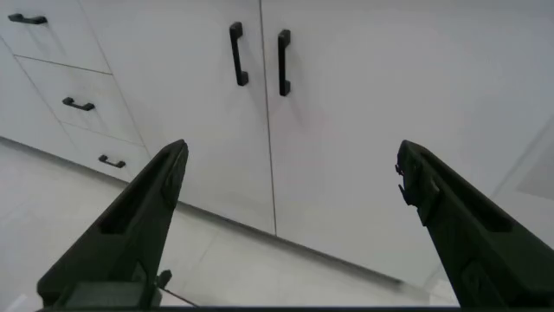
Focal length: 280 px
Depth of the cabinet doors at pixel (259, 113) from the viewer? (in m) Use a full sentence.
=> Measured from the camera, the cabinet doors at pixel (259, 113) is 0.517 m away.
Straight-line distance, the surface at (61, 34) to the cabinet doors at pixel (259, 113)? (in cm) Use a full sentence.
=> The Euclidean distance from the surface at (61, 34) to the cabinet doors at pixel (259, 113) measures 48.4 cm.
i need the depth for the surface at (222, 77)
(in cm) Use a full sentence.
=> The surface at (222, 77) sits 49.9 cm from the camera.
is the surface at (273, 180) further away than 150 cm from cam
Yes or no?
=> no
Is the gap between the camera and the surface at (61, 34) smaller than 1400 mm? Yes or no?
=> yes
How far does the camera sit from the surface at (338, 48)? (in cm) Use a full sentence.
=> Measured from the camera, the surface at (338, 48) is 37.8 cm away.
